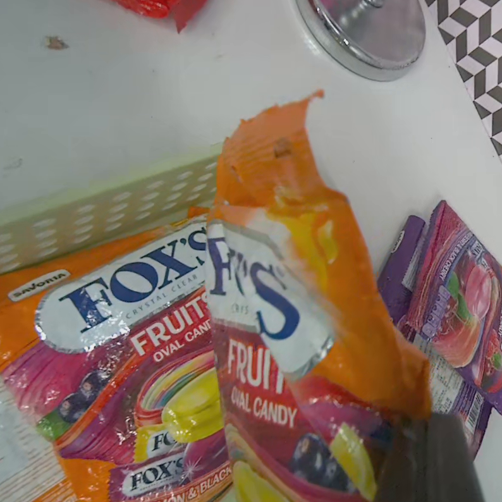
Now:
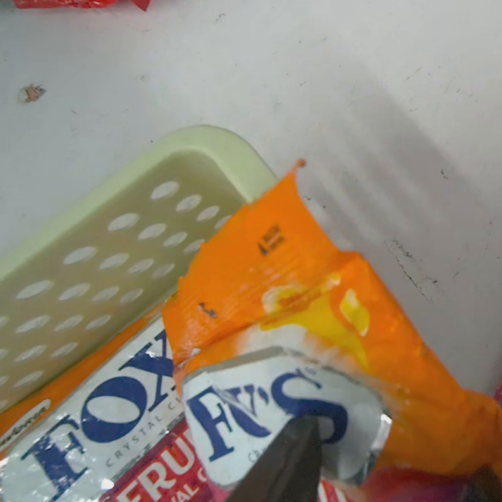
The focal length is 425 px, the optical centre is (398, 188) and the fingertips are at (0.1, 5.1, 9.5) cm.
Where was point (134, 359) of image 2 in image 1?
[153, 253]
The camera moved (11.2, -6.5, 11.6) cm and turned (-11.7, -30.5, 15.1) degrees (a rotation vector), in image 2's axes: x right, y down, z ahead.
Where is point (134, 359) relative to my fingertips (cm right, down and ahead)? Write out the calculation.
In image 1: (153, 253)
Lens distortion: small
Without the rotation = (153, 253) rotated by (11.7, 30.5, -15.1) degrees = (412, 187)
Parallax in x = 412 - 134 = 278 px
Pixels from centre = 412 - 398 = 14 px
Depth = (focal length * move right - pixels from centre * move ahead) / parallax = (425 * 11.2 - 14 * 11.6) / 278 = (4760 - 162.4) / 278 = 4597.6 / 278 = 16.5 cm
Right of the camera ~ -10.4 cm
Down from the camera ~ 6.2 cm
Offset = (right, down, depth) - fingertips = (-10.4, 6.2, 16.5) - (0.1, 5.1, 9.5) = (-10.5, 1.1, 7.0) cm
Between the fingers? no
